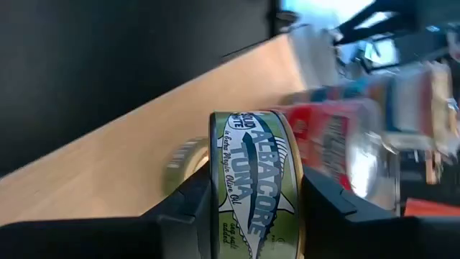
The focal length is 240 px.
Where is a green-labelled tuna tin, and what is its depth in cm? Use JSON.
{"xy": [253, 179], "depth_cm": 8.1}
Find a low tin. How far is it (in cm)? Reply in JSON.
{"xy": [185, 162], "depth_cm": 18.3}
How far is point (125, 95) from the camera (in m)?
0.323
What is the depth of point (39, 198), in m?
0.145
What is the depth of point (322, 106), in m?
0.204
